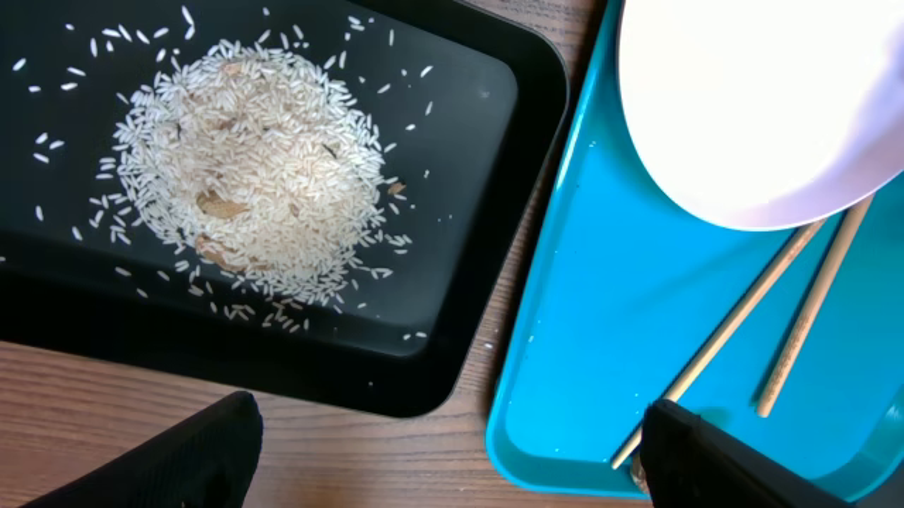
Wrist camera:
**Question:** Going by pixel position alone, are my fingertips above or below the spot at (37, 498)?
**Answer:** The fingertips appear above the spot at (37, 498) in the picture.

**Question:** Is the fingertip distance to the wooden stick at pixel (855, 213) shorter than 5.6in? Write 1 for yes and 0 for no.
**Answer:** 0

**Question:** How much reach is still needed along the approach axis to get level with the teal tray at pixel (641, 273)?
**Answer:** Counting only the direction the gripper points, the teal tray at pixel (641, 273) is ahead of the jaw tips by 15.7cm.

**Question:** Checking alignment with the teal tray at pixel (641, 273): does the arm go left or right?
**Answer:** The side of the gripper that the teal tray at pixel (641, 273) is on is the right.

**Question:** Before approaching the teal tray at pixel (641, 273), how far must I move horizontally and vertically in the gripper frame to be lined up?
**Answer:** The alignment correction needed for the teal tray at pixel (641, 273) in gripper coordinates is 10.7cm to the right and 5.1cm down.

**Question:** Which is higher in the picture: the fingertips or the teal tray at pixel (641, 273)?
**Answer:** The teal tray at pixel (641, 273) is higher in the picture.

